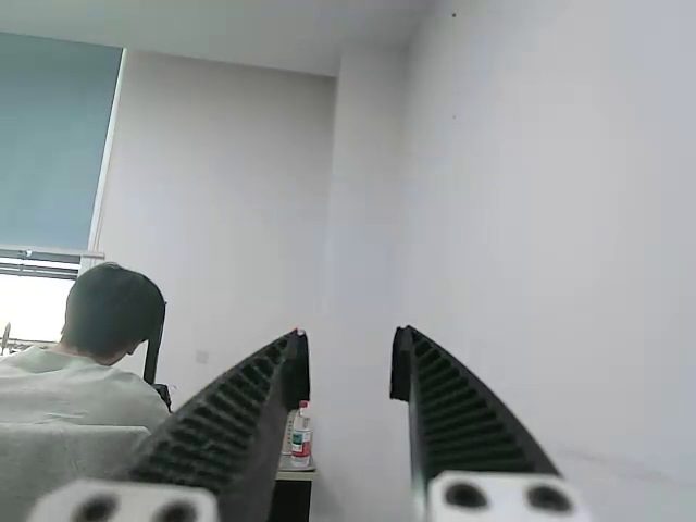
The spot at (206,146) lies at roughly 7.8 feet from the camera.
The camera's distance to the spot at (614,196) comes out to 2.7 feet.
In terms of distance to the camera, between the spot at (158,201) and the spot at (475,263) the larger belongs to the spot at (158,201).
